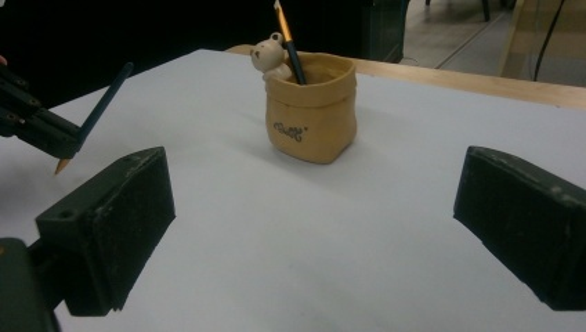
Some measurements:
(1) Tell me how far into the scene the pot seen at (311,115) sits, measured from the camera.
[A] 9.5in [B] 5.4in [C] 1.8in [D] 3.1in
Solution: A
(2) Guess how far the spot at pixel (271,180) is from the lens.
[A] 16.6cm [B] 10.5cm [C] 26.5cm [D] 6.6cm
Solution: C
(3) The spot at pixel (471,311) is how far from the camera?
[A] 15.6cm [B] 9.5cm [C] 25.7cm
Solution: A
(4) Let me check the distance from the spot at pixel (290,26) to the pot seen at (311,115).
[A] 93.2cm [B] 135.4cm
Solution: B
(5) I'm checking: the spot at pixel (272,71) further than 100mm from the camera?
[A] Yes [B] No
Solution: A
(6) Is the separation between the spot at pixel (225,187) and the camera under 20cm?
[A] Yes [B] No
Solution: B
